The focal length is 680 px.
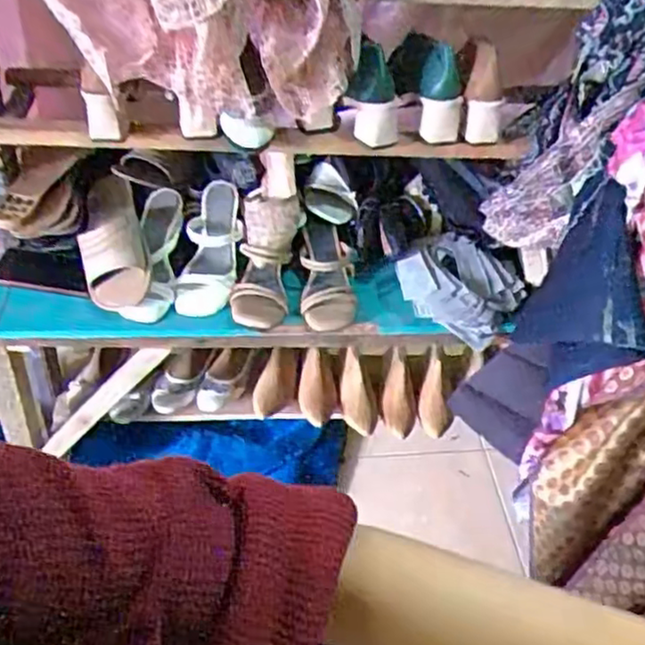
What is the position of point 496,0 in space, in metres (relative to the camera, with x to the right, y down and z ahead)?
(0.206, -0.381, 0.808)

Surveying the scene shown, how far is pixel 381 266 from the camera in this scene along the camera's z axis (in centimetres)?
109.4

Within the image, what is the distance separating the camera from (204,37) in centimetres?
72.8

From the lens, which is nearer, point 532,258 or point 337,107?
point 337,107

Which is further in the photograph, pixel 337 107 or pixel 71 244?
pixel 71 244

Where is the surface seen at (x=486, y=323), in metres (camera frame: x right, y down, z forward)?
(0.243, 0.002, 1.012)

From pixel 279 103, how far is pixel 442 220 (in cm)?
34.4

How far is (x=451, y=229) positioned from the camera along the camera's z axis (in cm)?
110.0

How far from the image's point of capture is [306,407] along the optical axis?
53.68 inches

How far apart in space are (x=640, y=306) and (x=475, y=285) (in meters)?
0.349

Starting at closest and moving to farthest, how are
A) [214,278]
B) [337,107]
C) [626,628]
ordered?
[626,628] → [337,107] → [214,278]

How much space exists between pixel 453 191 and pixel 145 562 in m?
0.938

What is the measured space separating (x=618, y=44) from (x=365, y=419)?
0.784 m

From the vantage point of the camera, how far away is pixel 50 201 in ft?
3.371

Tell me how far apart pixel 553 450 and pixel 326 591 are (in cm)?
61.6

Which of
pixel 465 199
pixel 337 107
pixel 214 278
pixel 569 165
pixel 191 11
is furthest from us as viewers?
pixel 465 199

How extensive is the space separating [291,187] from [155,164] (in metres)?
0.226

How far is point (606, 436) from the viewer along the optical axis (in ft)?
2.706

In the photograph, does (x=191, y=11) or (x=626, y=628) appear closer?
(x=626, y=628)

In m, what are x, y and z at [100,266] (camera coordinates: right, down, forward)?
(-0.330, -0.083, 1.016)

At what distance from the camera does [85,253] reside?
1.018m

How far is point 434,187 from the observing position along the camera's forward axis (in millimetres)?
1135

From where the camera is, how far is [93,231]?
101.9cm
